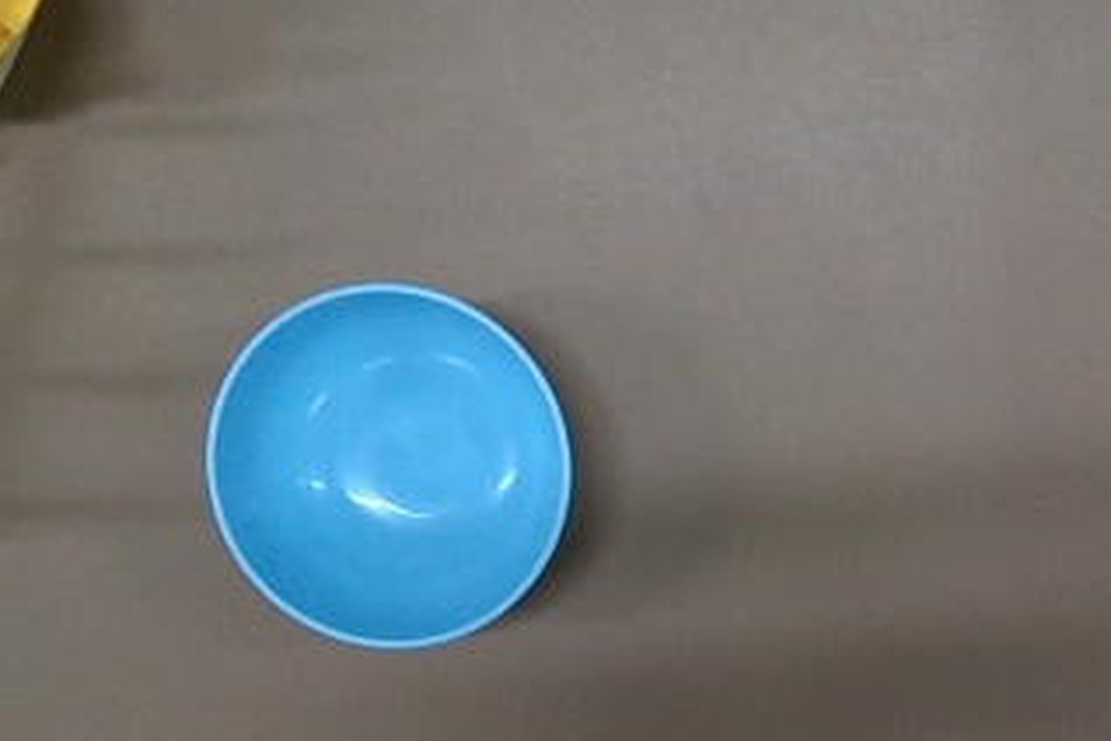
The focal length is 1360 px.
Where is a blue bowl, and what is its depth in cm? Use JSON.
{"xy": [386, 466], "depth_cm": 53.0}
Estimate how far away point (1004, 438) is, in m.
0.536
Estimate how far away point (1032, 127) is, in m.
0.521
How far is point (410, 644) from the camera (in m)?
0.500
